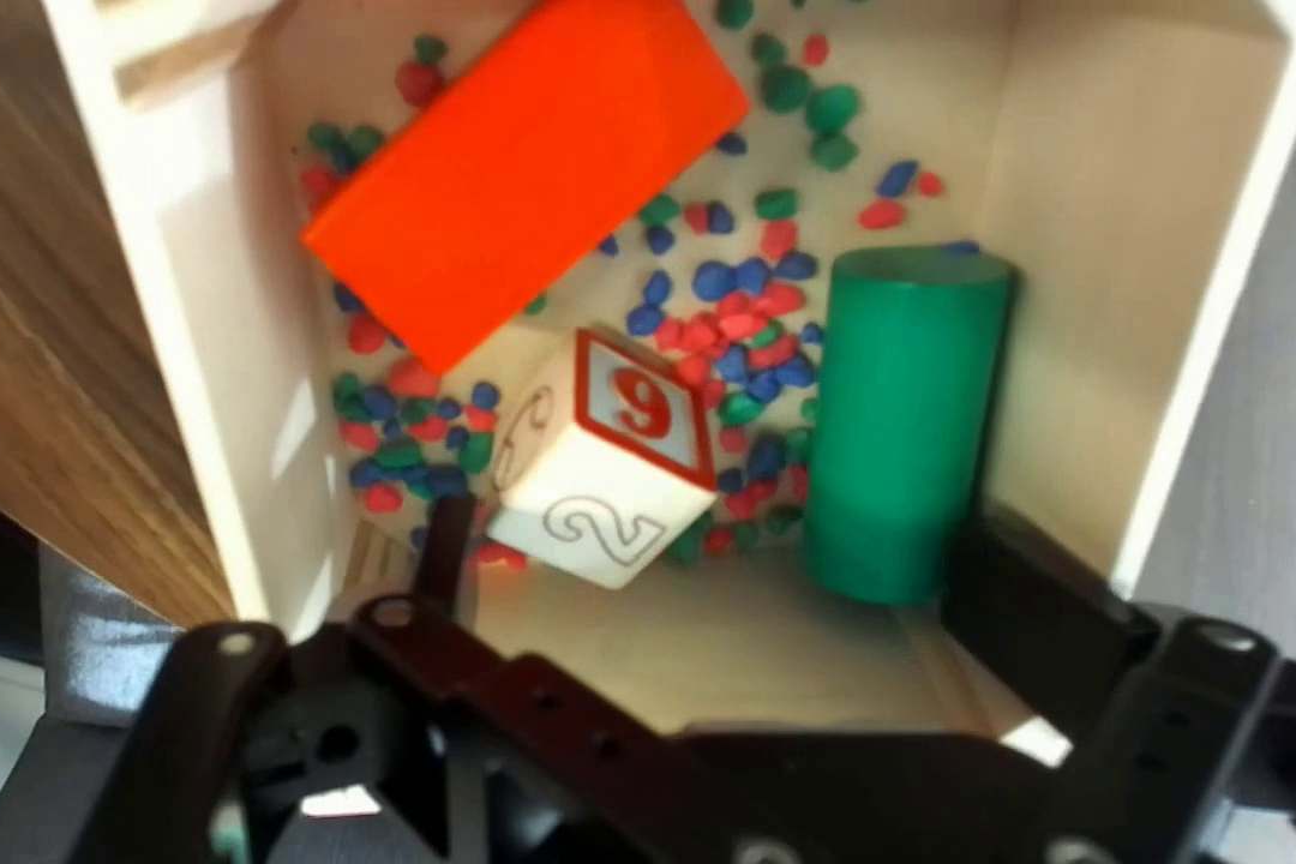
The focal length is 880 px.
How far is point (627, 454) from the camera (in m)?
0.148
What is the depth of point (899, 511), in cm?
15.9
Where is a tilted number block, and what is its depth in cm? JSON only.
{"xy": [610, 468], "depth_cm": 15.0}
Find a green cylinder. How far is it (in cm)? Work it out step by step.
Location: (904, 421)
Edge pixels: (882, 604), (928, 246)
Span in the image = sqrt((928 - 882)^2 + (604 - 246)^2) = 361 px
True span ≈ 6.6 cm
Depth = focal length * true span / span in the image = 880 * 6.6 / 361 = 16.1 cm
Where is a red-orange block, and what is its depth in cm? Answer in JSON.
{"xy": [526, 180], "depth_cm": 13.7}
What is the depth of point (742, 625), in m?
0.172
